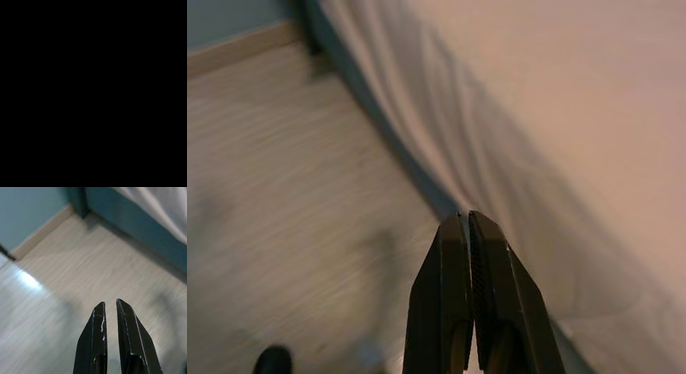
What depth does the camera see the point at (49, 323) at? 27.8 inches.
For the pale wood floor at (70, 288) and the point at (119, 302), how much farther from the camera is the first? 26.1 inches.
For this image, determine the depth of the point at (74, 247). 34.1 inches.
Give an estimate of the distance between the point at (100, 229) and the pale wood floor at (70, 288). 15.3 inches.
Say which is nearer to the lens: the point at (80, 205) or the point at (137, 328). The point at (137, 328).
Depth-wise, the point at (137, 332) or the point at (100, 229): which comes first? The point at (137, 332).
